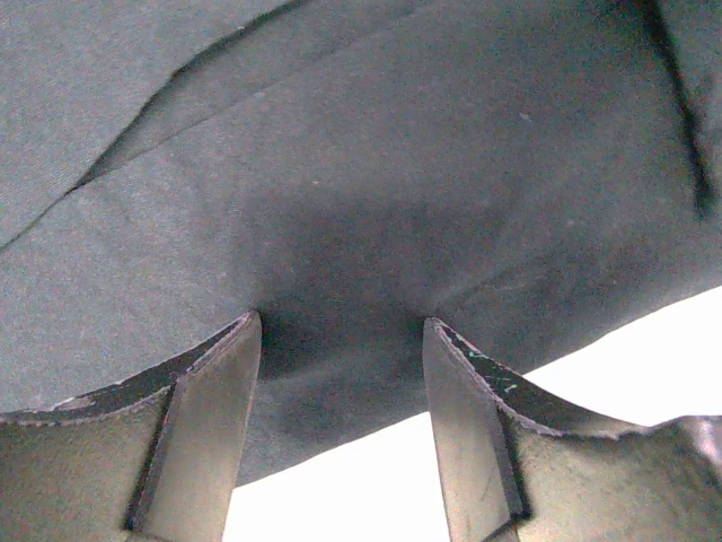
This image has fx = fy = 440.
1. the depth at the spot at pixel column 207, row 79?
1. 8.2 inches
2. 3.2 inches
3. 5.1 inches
3
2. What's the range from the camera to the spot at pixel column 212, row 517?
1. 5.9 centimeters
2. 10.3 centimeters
2
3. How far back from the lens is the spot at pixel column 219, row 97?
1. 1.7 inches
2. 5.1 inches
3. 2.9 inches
2
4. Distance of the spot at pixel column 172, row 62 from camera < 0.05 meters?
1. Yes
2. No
2
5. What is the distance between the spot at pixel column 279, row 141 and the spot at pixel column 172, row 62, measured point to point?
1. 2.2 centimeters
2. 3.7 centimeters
2
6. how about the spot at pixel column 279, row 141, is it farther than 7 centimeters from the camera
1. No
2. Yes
2
